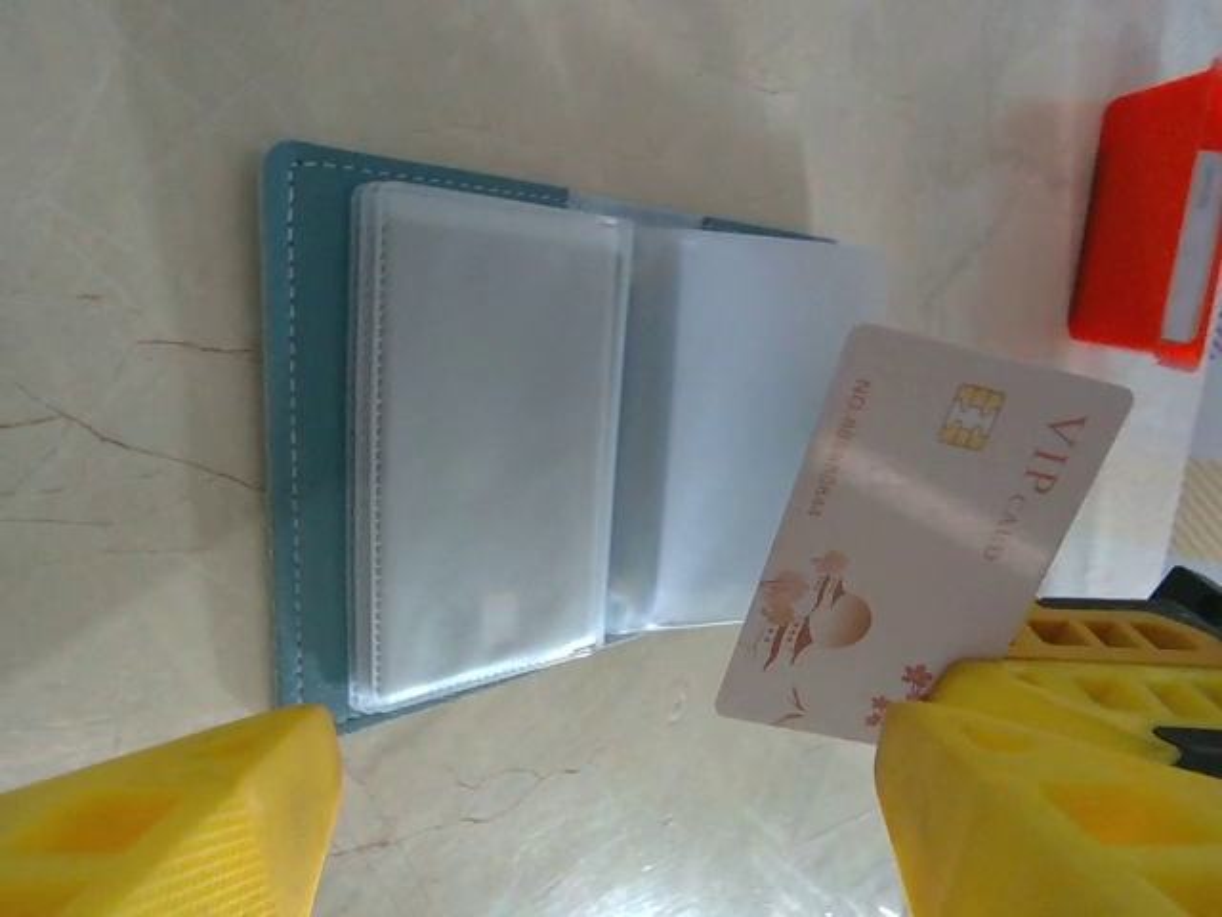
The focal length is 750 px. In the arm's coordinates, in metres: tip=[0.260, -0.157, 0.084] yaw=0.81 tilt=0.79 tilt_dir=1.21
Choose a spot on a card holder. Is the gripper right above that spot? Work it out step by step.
Card holder: pixel (308, 383)
Where the gripper would land: (385, 617)
Gap right in the image ≈ -0.010 m
Gap up in the image ≈ 0.043 m
Image right, in the arm's axes = (cos(yaw), sin(yaw)) = (cos(0.81), sin(0.81)) = (0.689, 0.724)
Image up, in the arm's axes = (-sin(yaw), cos(yaw)) = (-0.724, 0.689)
Move = gap right × image right + gap up × image up = -0.010 × (0.689, 0.724) + 0.043 × (-0.724, 0.689) = (-0.038, 0.022) m
Target = tip + move = (0.260, -0.157) + (-0.038, 0.022) = (0.222, -0.135) m
Distance to move = √((-0.038)² + 0.022²) = 0.044 m
Lined up (within 0.02 m)? 0.044 ≥ 0.02, so no
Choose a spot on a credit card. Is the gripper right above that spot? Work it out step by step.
Credit card: pixel (927, 537)
Where the gripper would land: (385, 617)
Gap right in the image ≈ 0.081 m
Gap up in the image ≈ 0.011 m
Image right, in the arm's axes = (cos(yaw), sin(yaw)) = (cos(0.81), sin(0.81)) = (0.689, 0.724)
Image up, in the arm's axes = (-sin(yaw), cos(yaw)) = (-0.724, 0.689)
Move = gap right × image right + gap up × image up = 0.081 × (0.689, 0.724) + 0.011 × (-0.724, 0.689) = (0.048, 0.066) m
Target = tip + move = (0.260, -0.157) + (0.048, 0.066) = (0.308, -0.091) m
Distance to move = √(0.048² + 0.066²) = 0.082 m
Lined up (within 0.02 m)? 0.082 ≥ 0.02, so no
